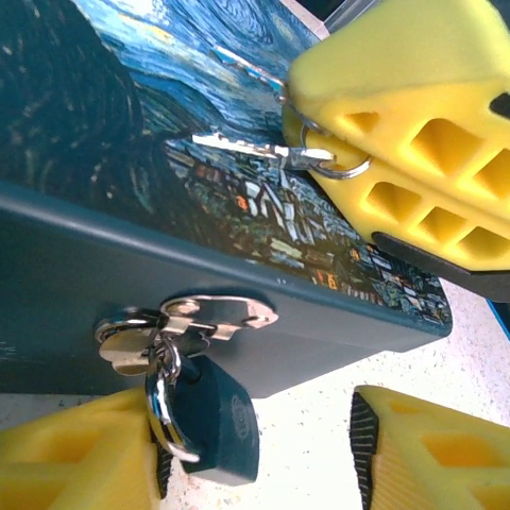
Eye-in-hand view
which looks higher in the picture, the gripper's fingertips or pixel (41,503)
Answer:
In the picture, the gripper's fingertips appear higher than pixel (41,503).
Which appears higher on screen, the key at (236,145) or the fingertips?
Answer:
The key at (236,145) is higher in the picture.
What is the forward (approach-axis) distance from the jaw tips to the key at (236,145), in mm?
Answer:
11 millimetres in the pointing direction.
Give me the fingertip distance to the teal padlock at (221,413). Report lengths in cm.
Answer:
About 1.7 centimetres.
